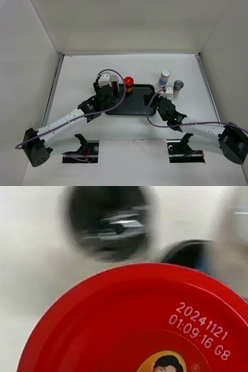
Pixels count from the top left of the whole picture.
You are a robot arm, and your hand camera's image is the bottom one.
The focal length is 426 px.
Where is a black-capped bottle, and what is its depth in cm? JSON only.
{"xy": [108, 218], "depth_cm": 25.3}
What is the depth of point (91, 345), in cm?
10.1
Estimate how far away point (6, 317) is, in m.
0.346
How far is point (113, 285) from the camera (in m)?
0.103
